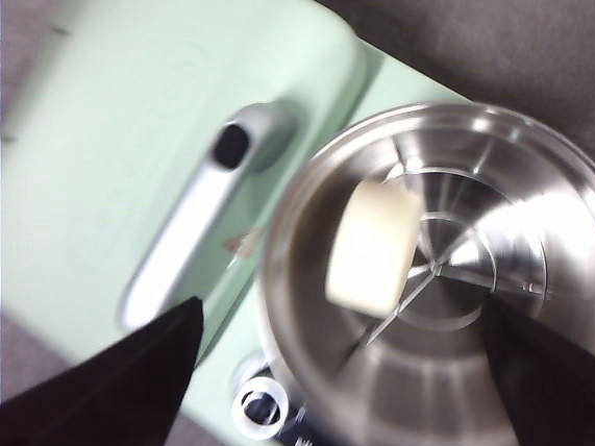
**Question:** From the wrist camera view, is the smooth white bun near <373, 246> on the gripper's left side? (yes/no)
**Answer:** no

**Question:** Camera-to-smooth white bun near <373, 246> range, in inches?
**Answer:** 8.0 inches

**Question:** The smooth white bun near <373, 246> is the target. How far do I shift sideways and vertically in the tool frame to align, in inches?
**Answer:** right: 0.5 inches and down: 0.8 inches

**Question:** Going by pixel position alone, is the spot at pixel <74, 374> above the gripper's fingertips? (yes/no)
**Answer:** no

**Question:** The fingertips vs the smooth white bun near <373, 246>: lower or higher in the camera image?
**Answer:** lower

